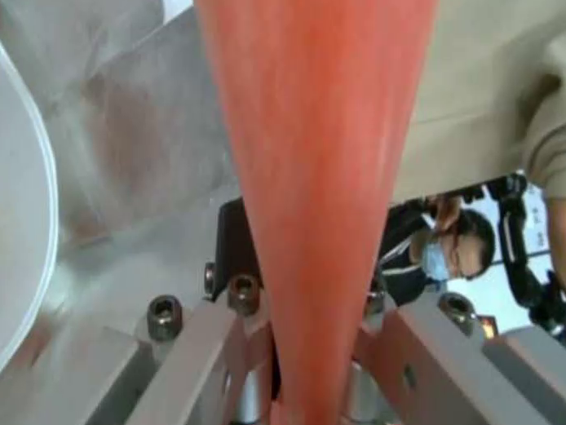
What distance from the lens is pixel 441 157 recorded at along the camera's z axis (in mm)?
682

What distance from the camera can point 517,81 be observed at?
61.6 cm

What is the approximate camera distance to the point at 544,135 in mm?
567

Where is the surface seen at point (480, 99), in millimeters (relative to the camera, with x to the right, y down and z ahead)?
(305, -132, 638)

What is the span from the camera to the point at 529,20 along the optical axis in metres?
0.601

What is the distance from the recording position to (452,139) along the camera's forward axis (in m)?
0.667

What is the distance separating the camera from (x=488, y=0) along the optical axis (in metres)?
0.616

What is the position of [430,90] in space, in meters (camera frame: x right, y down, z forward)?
(0.234, -0.148, 0.652)

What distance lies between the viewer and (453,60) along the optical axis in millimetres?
635

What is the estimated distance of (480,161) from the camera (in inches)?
26.34

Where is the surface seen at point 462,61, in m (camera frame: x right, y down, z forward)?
(0.275, -0.176, 0.631)

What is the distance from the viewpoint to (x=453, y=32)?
0.632 metres
